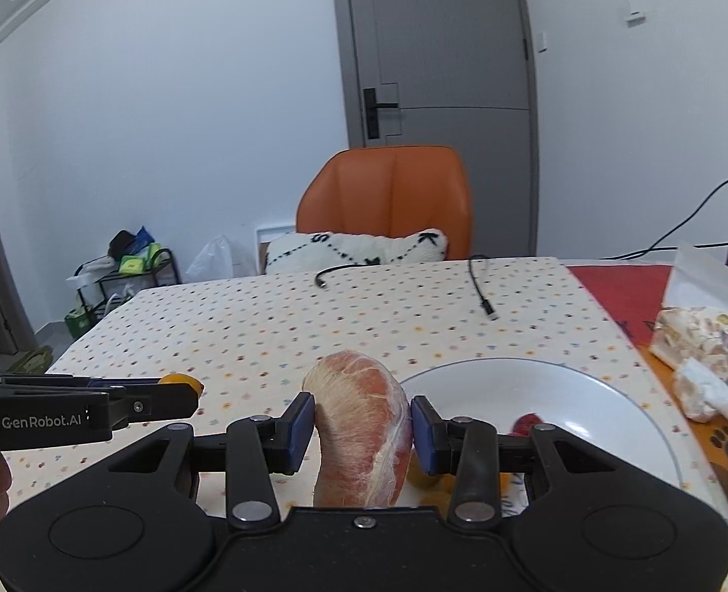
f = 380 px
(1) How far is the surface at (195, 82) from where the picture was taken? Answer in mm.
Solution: about 1476mm
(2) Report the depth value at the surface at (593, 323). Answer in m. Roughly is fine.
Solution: about 0.36m
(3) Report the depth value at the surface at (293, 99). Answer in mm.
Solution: about 1524mm
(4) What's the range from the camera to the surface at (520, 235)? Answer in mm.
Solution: about 1740mm
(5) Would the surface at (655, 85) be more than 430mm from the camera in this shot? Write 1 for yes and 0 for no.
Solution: 1
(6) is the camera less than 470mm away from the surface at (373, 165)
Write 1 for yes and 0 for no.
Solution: 0
